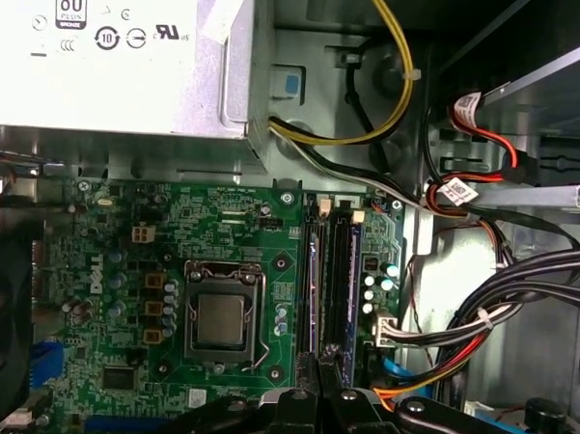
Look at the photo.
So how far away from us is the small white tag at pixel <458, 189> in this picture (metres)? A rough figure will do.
About 0.18 metres.

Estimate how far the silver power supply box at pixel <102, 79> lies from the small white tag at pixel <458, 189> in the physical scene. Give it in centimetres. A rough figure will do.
About 15 centimetres.

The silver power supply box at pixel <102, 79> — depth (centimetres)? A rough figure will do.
About 11 centimetres.

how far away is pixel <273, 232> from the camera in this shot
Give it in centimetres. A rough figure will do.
About 25 centimetres.

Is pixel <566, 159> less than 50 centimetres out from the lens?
Yes.

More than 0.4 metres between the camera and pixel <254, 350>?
No.

